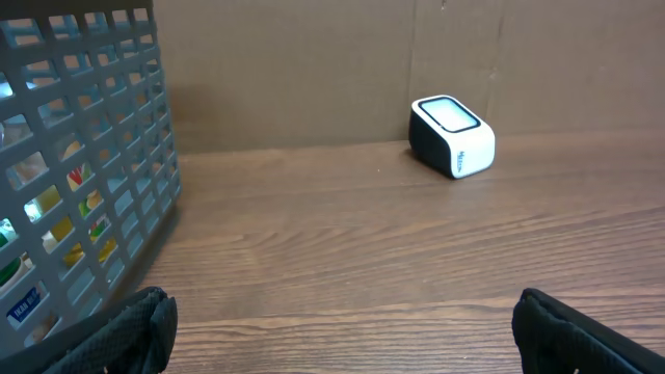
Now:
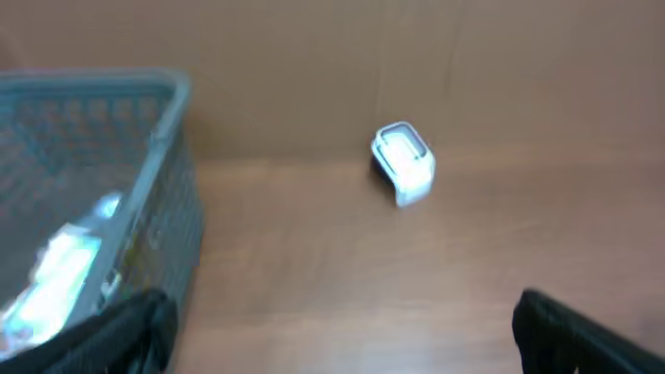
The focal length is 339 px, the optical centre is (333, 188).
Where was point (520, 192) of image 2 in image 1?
[618, 162]
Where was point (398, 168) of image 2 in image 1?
[445, 128]
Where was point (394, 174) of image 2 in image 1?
[445, 131]
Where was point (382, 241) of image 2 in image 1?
[436, 218]
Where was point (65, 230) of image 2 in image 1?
out of view
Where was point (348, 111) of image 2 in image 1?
[373, 73]
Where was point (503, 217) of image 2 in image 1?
[607, 187]
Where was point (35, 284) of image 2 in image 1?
out of view
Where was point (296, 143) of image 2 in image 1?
[310, 122]
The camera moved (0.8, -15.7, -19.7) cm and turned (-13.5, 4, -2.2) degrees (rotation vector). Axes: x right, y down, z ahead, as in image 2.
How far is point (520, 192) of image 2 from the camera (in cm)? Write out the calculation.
In image 1: (618, 162)
Lens distortion: small
With the camera's turn undone = (618, 162) rotated by (13.5, -4, 2.2) degrees = (593, 93)
Parallax in y = 93 − 192 = -99 px
Pixels from centre = 93 − 188 = -95 px
Depth = (focal length × move down − pixels from centre × move ahead) ÷ parallax = (339 × (-15.7) − (-95) × (-19.7)) ÷ (-99) = (-5322.3 − 1871.5) ÷ (-99) = -7193.8 ÷ (-99) = 72.7 cm
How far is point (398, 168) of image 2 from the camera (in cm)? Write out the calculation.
In image 1: (445, 128)
Lens distortion: small
With the camera's turn undone = (445, 128) rotated by (13.5, -4, 2.2) degrees = (430, 47)
Parallax in y = 47 − 168 = -121 px
Pixels from centre = 47 − 188 = -141 px
Depth = (focal length × move down − pixels from centre × move ahead) ÷ parallax = (339 × (-15.7) − (-141) × (-19.7)) ÷ (-121) = (-5322.3 − 2777.7) ÷ (-121) = -8100 ÷ (-121) = 66.9 cm
